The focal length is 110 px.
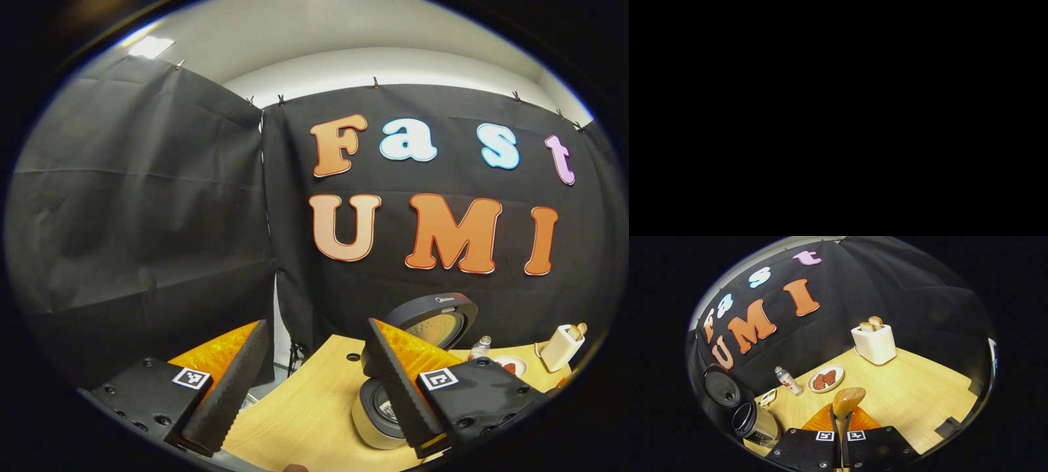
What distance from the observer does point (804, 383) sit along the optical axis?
0.589m

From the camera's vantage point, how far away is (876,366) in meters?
0.441

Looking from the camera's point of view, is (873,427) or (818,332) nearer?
(873,427)

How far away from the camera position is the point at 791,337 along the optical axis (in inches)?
24.69

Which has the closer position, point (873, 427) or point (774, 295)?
point (873, 427)

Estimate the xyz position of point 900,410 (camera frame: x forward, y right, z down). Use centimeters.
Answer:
(21.2, 17.0, 16.5)

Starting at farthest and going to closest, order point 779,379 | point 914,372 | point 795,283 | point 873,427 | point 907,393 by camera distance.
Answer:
point 795,283
point 779,379
point 914,372
point 907,393
point 873,427

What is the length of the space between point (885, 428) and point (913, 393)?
0.845ft

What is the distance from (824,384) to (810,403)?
119 millimetres

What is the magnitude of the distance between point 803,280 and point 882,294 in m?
0.587

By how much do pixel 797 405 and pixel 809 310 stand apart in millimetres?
628

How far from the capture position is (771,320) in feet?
1.770

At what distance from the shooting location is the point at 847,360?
61.2 cm

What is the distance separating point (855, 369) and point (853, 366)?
43mm

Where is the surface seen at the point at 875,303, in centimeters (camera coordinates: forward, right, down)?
(67.2, 28.1, -46.4)

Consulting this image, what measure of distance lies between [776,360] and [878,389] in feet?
2.193

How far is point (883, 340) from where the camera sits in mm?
366

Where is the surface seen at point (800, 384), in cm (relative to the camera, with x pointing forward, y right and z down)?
(60.1, -24.2, 19.5)

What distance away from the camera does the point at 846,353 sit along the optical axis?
2.346 ft

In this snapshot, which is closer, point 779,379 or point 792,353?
point 779,379

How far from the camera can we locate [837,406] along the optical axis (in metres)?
0.102

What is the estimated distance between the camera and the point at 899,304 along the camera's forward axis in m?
0.555

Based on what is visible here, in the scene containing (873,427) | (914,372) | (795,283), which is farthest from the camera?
(795,283)
